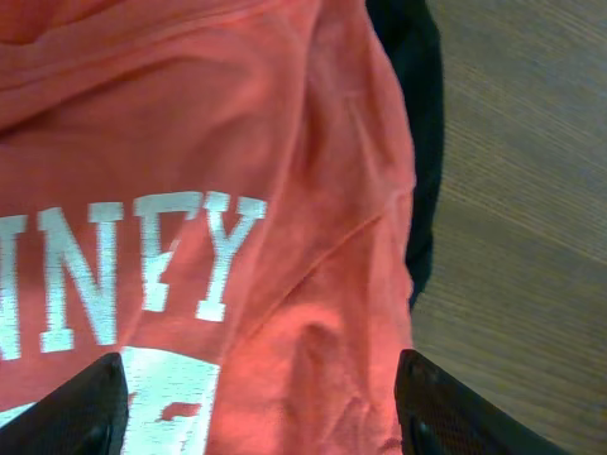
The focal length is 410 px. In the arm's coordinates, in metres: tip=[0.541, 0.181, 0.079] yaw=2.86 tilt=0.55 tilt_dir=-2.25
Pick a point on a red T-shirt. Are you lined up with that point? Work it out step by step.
Red T-shirt: pixel (138, 178)
Spot straight below the gripper: (231, 336)
Error right in the image ≈ -0.030 m
Error up in the image ≈ 0.051 m
Image right, in the arm's axes = (cos(yaw), sin(yaw)) = (cos(2.86), sin(2.86)) = (-0.961, 0.278)
Image up, in the arm's axes = (-sin(yaw), cos(yaw)) = (-0.278, -0.961)
Move = error right * image right + error up * image up = -0.030 * (-0.961, 0.278) + 0.051 * (-0.278, -0.961) = (0.015, -0.057) m
Goal = tip + move = (0.541, 0.181) + (0.015, -0.057) = (0.556, 0.124) m
Length of the move = sqrt(0.015^2 + (-0.057)^2) = 0.059 m
Lined up (within 0.02 m)? 0.059 >= 0.02, so no
